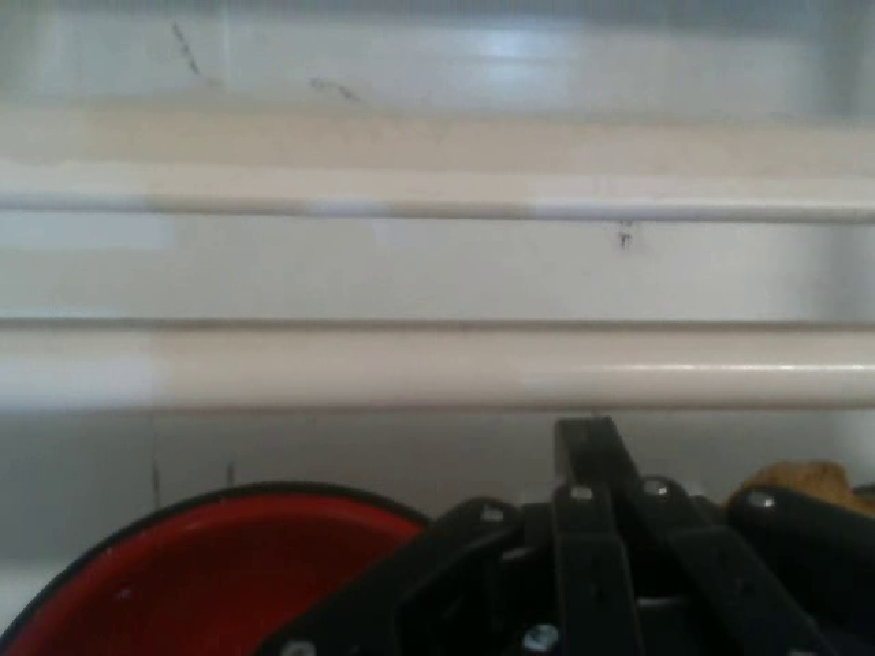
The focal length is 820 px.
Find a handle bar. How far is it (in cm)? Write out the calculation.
Pixel: (438, 366)
Edges: (437, 331), (437, 406)
Span in pixels = 406 - 331 = 75 px
Actual span ~ 1.5 cm
Distance = focal length * actual span / span in pixels = 820 * 1.5 / 75 = 16.4 cm
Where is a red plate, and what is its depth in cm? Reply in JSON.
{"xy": [207, 576], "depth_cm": 23.8}
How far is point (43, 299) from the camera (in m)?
0.290
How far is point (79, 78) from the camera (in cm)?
32.1
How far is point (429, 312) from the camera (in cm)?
30.5
